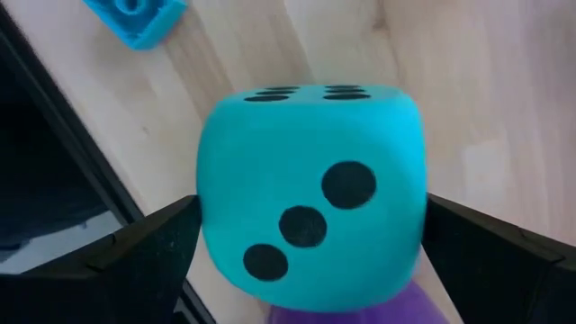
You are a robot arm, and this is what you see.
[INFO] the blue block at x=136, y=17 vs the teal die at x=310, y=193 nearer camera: teal die
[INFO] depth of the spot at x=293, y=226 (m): 0.09
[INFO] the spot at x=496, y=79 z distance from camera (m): 0.15
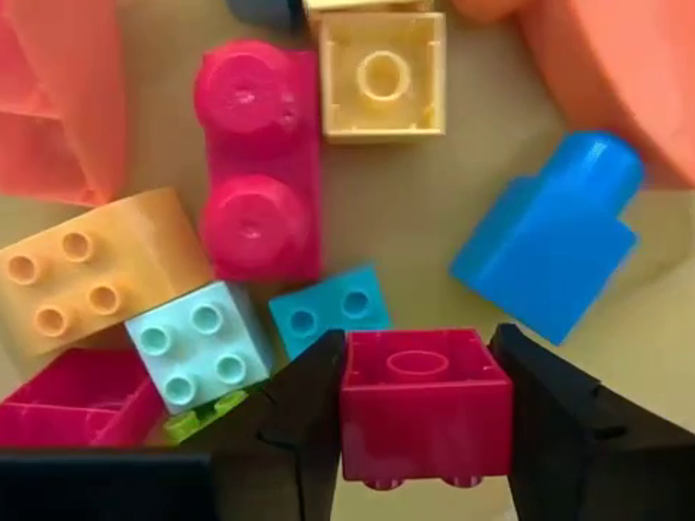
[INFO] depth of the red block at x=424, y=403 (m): 0.08
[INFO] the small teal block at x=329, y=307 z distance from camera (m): 0.14
